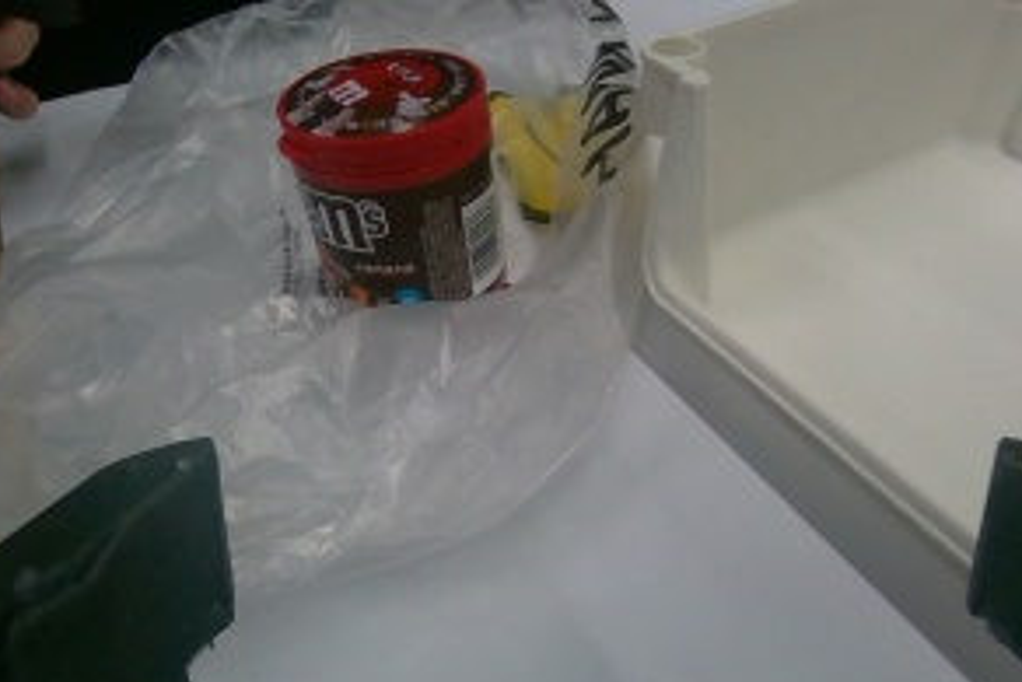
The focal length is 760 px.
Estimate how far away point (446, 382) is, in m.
0.196
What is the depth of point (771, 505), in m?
0.206
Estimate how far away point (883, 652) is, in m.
0.177
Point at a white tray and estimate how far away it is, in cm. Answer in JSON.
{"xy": [845, 264], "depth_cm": 27.3}
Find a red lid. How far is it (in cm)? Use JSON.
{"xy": [390, 155], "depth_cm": 21.3}
